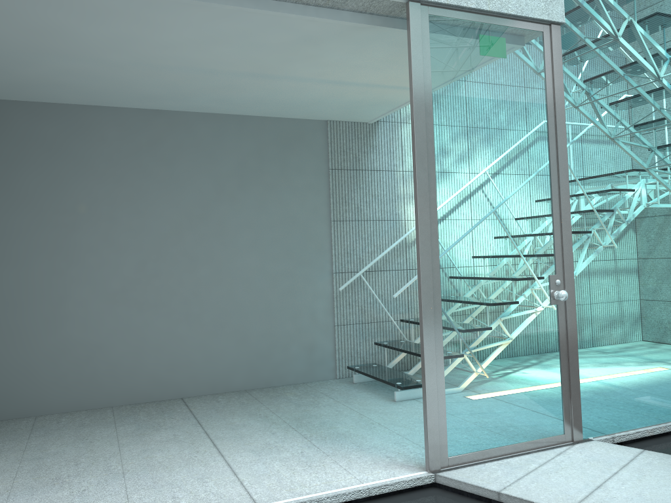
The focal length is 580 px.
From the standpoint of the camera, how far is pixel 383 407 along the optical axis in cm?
356

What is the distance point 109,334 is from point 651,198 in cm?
337

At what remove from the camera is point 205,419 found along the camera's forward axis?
3.43 m

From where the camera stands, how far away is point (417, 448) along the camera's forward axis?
2772 mm

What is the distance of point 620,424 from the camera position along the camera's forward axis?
2903mm

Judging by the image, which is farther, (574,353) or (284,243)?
(284,243)

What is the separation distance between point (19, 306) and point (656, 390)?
3.72m

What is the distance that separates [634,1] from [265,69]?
2.03 metres

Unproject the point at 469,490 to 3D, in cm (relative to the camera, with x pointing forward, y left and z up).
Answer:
(233, -54, -104)

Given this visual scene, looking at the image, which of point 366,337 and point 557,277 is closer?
point 557,277

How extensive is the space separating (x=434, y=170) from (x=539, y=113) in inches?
26.9

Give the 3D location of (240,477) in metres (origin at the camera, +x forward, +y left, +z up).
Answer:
(2.49, 0.41, -1.05)

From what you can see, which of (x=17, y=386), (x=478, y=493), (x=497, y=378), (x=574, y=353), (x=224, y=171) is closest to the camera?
(x=478, y=493)

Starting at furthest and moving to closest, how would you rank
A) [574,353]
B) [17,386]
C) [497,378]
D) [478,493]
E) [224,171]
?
[224,171], [17,386], [574,353], [497,378], [478,493]

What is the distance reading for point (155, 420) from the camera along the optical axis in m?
3.45

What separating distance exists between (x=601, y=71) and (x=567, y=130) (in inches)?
16.0

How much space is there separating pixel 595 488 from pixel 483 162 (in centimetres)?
142

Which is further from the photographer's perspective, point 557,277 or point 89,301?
point 89,301

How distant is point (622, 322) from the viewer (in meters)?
2.95

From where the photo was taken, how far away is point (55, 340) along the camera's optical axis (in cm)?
371

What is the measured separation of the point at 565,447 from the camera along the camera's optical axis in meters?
2.72

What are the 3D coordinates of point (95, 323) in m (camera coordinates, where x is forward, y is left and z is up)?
(3.81, 1.57, -0.60)

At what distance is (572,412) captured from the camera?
9.12 ft
